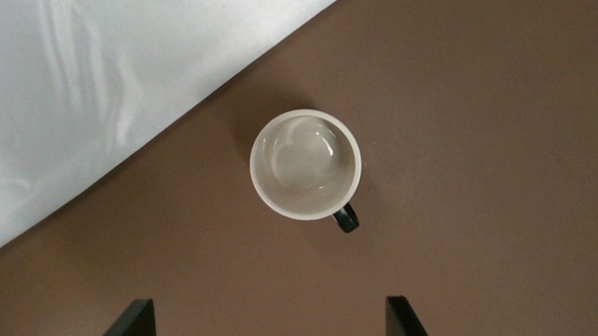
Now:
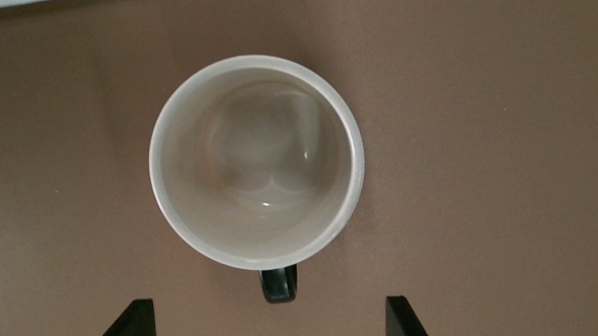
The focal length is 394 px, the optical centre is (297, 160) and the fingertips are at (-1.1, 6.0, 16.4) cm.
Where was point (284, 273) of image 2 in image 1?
[346, 213]
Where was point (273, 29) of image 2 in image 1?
[275, 93]
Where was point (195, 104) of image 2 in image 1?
[260, 154]
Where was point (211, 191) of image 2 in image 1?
[288, 193]
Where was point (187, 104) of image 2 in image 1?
[257, 156]
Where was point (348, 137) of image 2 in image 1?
[342, 132]
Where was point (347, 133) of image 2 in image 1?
[341, 130]
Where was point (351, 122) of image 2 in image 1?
[340, 124]
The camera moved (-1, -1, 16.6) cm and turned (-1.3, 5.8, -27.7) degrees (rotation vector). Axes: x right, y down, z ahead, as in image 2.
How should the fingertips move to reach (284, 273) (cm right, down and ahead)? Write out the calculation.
Same point in image 1: (346, 213)
Lens distortion: small
With the camera's turn undone = (346, 213) rotated by (1.3, -5.8, 27.7) degrees = (279, 211)
Parallax in y = 211 - 273 = -62 px
Pixels from centre = 211 - 160 = 51 px
Depth = (focal length · move down - pixels from centre · move ahead) / parallax = (394 · (-1) - 51 · 16.6) / (-62) = (-394 - 846.6) / (-62) = -1240.6 / (-62) = 20.0 cm
Right of the camera = (x - centre x) · depth / focal length = (284 - 297) · 20.0 / 394 = -0.7 cm
Down from the camera = (y - centre y) · depth / focal length = (273 - 160) · 20.0 / 394 = 5.7 cm
Offset = (right, down, depth) - fingertips = (-0.7, 5.7, 20.0) - (-1.1, 6.0, 16.4) = (0.4, -0.3, 3.6) cm
Would closing now pinch that exact spot? no
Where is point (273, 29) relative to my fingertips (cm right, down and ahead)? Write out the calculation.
Same point in image 1: (275, 93)
Lens distortion: small
With the camera's turn undone = (275, 93) rotated by (1.3, -5.8, 27.7) degrees = (272, 72)
Parallax in y = 72 - 29 = 43 px
Pixels from centre = 72 - 160 = -88 px
Depth = (focal length · move down - pixels from centre · move ahead) / parallax = (394 · (-1) - (-88) · 16.6) / 43 = (-394 - (-1460.8)) / 43 = 1066.8 / 43 = 24.8 cm
Right of the camera = (x - centre x) · depth / focal length = (273 - 297) · 24.8 / 394 = -1.5 cm
Down from the camera = (y - centre y) · depth / focal length = (29 - 160) · 24.8 / 394 = -8.2 cm
Offset = (right, down, depth) - fingertips = (-1.5, -8.2, 24.8) - (-1.1, 6.0, 16.4) = (-0.4, -14.2, 8.4) cm
Would closing now pinch that exact spot? no
